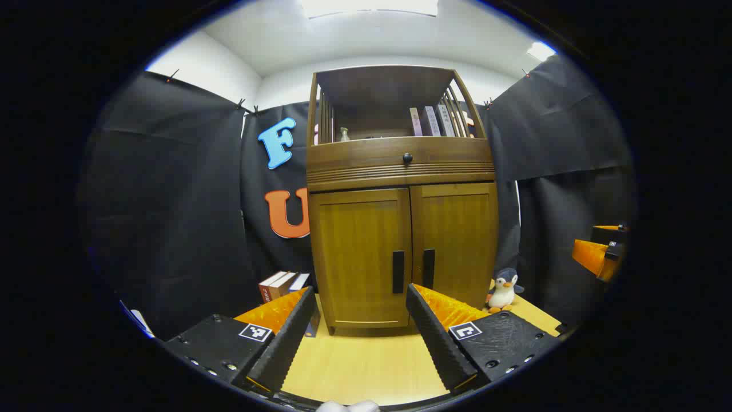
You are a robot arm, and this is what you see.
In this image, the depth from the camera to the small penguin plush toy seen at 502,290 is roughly 37.7 centimetres.
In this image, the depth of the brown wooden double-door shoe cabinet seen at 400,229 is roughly 44.9 centimetres.
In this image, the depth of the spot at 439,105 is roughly 62.2 centimetres.
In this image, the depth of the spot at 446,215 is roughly 44.1 centimetres.
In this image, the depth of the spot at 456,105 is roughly 55.7 centimetres.
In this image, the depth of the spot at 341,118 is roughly 81.0 centimetres.
